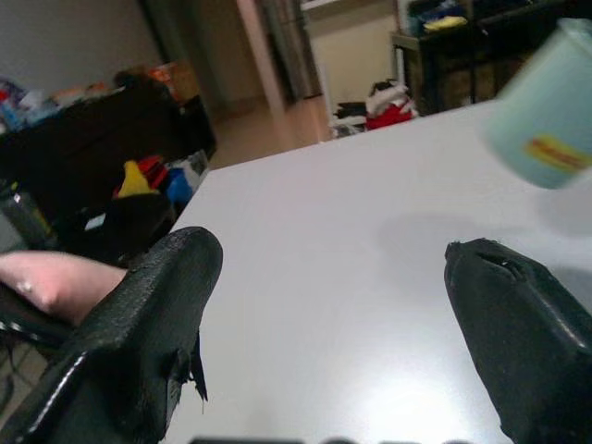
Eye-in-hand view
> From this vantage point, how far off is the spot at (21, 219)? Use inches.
About 47.5 inches
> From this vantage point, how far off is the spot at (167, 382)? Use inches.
About 2.8 inches
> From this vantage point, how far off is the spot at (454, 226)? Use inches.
About 15.6 inches
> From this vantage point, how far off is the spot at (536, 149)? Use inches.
About 9.9 inches
